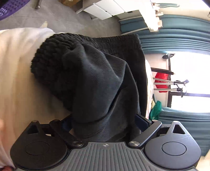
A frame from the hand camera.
Between pixel [159, 60] and the tripod near [169, 82], the distance is 66 centimeters.
The tripod near [169, 82] is at a depth of 117 centimeters.
The camera sees pixel [146, 28] at a depth of 135 centimeters.
The distance between the camera and pixel [170, 62] comes out to 165 centimeters.
